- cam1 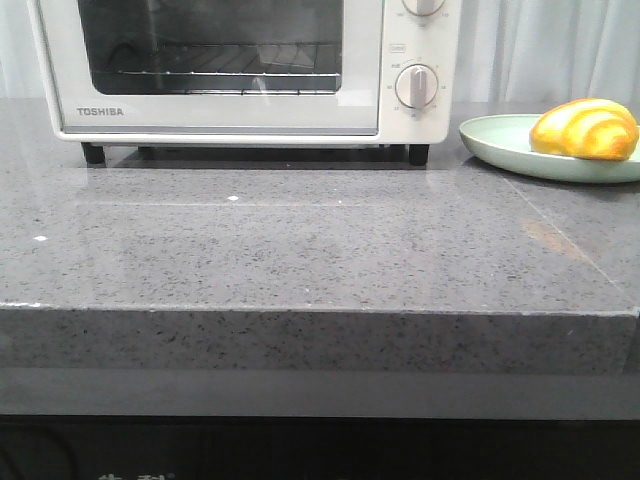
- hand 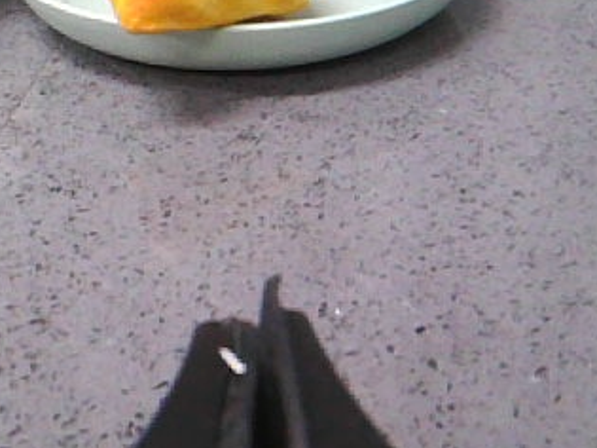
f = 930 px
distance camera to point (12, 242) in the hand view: 26 cm
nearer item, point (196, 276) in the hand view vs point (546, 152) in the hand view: point (196, 276) in the hand view
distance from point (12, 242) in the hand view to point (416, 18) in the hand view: 16 cm
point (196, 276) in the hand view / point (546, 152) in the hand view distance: 12 cm
